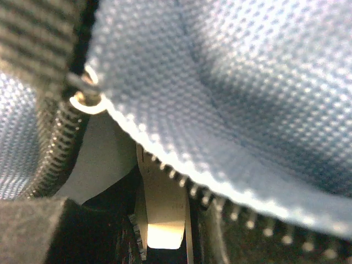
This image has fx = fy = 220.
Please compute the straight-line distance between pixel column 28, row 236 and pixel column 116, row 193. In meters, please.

0.051 meters

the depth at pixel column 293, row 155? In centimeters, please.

6.2 centimeters

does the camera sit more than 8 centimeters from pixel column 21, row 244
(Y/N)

N

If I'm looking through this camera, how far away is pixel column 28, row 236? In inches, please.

1.3 inches

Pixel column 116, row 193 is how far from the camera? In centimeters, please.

8.4 centimeters

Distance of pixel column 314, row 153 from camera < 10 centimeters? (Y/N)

Y

